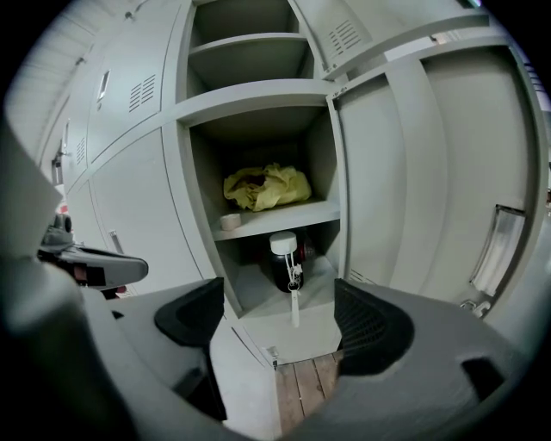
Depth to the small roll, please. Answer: 0.252 m
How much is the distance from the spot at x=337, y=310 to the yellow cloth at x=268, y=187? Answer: 0.311 m
